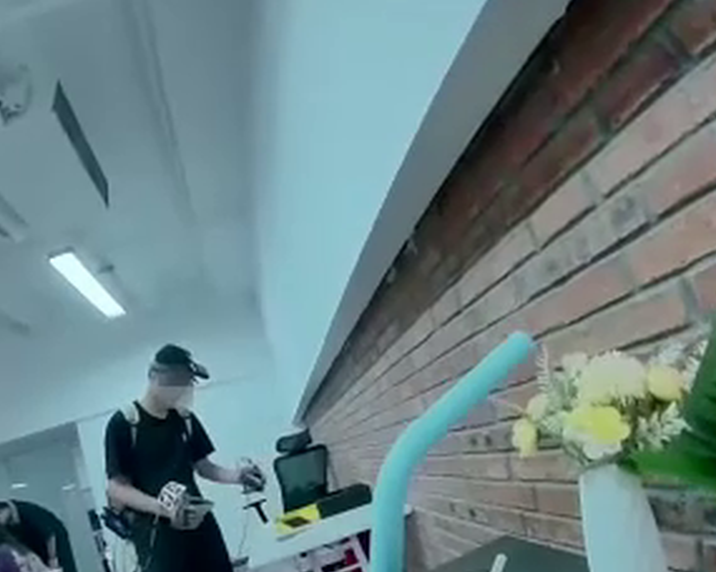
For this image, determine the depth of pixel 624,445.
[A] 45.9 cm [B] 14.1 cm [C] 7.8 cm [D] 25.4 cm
[D] 25.4 cm
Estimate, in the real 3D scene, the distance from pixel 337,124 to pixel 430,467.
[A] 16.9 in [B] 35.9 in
[B] 35.9 in
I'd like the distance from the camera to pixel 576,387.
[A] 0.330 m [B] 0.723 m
[A] 0.330 m
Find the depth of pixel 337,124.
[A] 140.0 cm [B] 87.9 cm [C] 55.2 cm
[B] 87.9 cm
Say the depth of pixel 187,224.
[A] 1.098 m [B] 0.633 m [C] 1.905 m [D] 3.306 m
[D] 3.306 m
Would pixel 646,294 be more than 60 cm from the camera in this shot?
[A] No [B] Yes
[A] No
